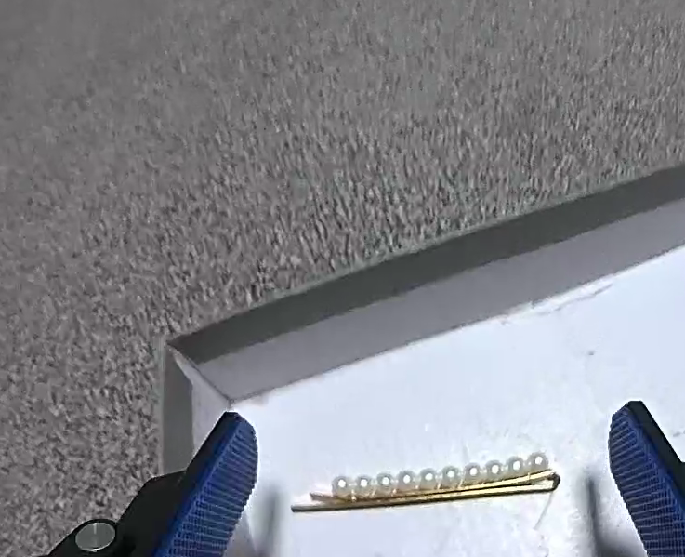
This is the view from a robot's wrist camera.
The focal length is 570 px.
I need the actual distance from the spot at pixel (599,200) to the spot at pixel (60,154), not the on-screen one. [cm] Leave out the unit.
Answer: 24.5
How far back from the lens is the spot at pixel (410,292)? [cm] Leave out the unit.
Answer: 14.7
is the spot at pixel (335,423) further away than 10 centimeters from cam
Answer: yes
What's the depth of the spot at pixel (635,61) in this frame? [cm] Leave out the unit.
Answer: 22.5
